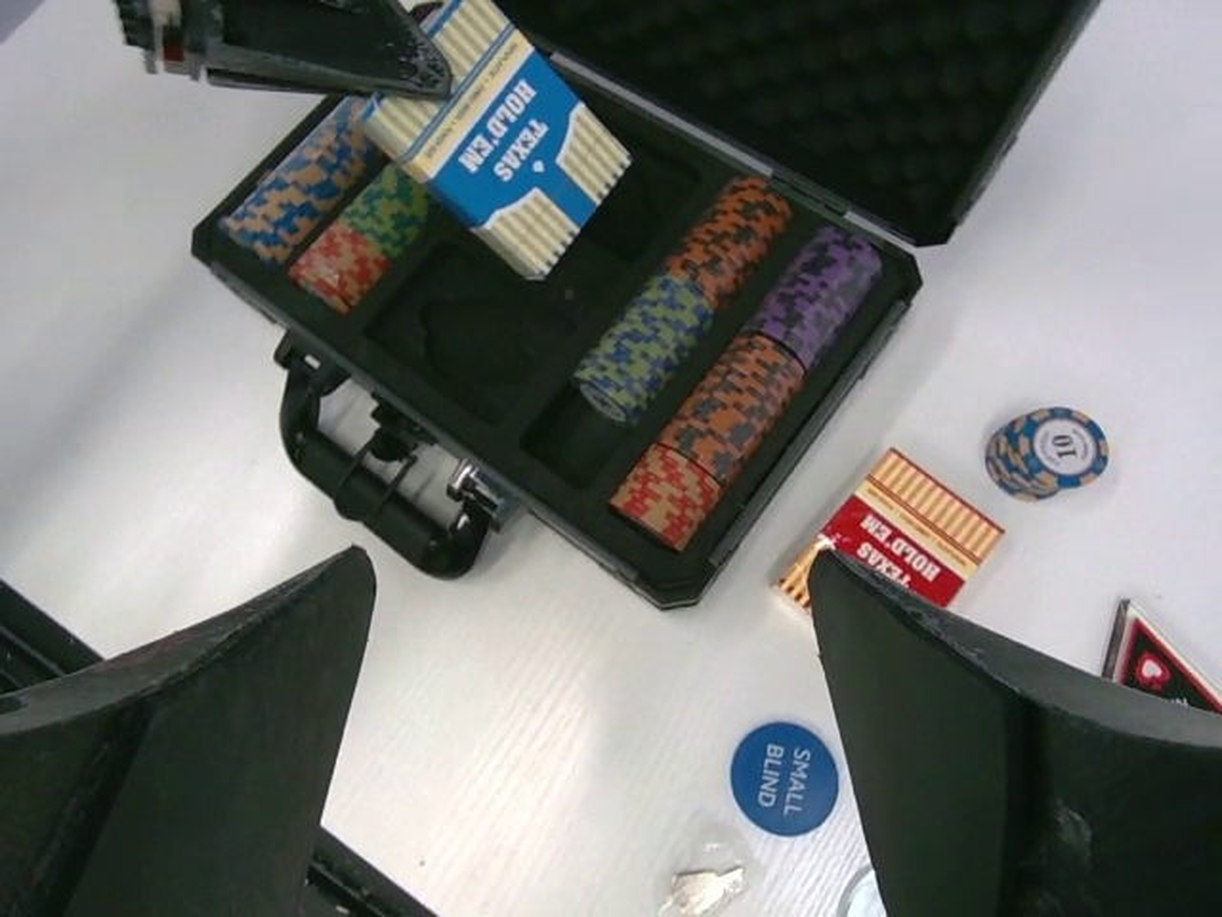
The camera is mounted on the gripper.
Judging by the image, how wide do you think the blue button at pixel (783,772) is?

4.7 cm

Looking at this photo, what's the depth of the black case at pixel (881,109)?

33.5 cm

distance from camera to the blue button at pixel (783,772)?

34.1 cm

